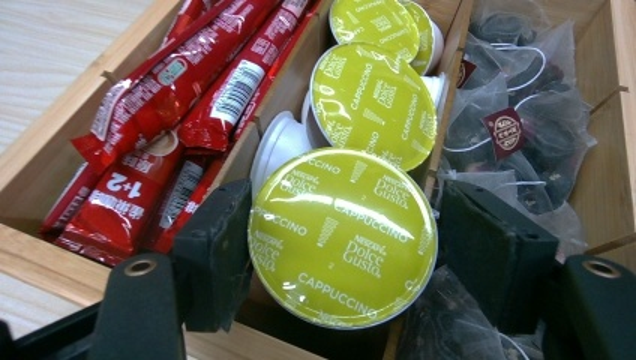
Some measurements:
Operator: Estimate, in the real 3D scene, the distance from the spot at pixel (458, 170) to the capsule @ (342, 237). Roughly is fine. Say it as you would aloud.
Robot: Eight centimetres.
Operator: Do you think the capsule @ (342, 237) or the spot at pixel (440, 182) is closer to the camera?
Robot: The capsule @ (342, 237).
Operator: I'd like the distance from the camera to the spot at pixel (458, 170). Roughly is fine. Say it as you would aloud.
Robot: Thirteen centimetres.
